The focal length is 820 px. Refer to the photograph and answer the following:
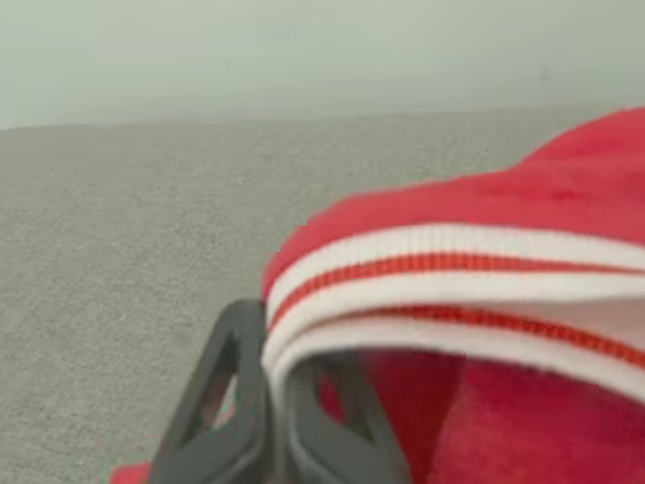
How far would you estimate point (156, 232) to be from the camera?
0.35 meters

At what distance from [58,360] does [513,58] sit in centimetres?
35.2

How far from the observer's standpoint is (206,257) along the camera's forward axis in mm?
327

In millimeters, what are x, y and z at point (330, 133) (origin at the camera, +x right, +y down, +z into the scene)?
(4, -51, 390)

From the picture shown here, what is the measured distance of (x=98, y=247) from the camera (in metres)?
0.36

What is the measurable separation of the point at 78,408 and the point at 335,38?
364 millimetres

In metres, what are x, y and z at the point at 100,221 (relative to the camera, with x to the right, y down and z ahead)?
(-0.104, -0.010, 0.379)

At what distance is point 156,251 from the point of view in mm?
343

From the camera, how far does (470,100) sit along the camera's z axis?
1.825 feet

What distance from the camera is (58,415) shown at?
278 millimetres

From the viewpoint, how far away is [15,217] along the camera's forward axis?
0.41m

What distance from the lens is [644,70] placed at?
1.637 feet

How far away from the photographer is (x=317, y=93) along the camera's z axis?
1.980ft

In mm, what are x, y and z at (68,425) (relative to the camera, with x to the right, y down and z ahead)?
(-87, 63, 272)
